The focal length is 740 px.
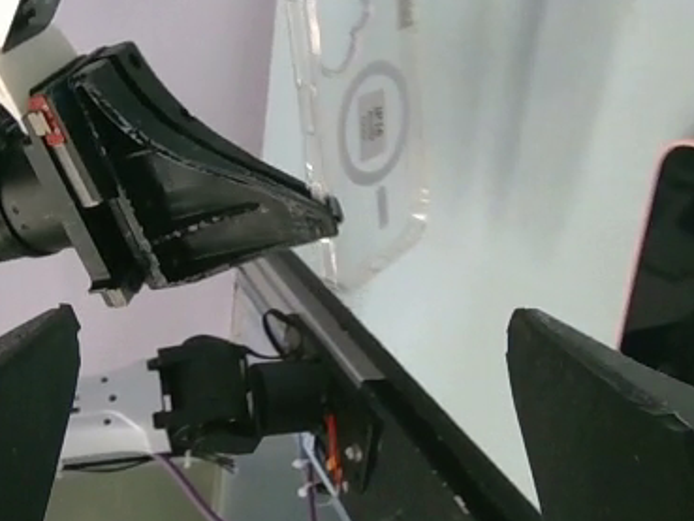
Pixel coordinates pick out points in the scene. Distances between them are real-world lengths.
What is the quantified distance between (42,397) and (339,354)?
19.58 inches

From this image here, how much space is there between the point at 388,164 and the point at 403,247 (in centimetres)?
4.3

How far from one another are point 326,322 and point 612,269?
1.134 ft

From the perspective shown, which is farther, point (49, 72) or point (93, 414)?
point (93, 414)

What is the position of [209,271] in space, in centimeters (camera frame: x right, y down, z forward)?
(-6.1, 0.5, 32.4)

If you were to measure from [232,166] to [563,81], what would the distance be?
0.568 feet

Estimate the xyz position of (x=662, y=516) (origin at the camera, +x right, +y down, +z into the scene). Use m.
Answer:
(0.037, 0.030, 0.090)

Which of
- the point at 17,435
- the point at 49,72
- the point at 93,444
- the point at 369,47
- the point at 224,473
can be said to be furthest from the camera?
the point at 224,473

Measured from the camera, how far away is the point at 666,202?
300 millimetres

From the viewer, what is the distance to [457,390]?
1.534 feet

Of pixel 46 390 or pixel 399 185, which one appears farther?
pixel 399 185

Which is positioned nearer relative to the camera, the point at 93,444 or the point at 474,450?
the point at 474,450

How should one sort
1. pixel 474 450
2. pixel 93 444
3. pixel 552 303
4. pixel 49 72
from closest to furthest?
pixel 49 72, pixel 552 303, pixel 474 450, pixel 93 444

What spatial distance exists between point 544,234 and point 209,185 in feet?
0.585

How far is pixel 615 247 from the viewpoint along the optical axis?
0.340 meters

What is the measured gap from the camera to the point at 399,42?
0.320m

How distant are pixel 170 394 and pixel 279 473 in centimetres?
26.0

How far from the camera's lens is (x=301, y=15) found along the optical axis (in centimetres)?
28.8

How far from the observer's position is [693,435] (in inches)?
3.37

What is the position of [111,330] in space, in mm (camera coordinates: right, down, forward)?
(-289, 85, 889)

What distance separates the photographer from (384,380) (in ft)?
1.882

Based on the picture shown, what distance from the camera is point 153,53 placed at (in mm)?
786

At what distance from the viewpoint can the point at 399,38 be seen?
0.320 metres
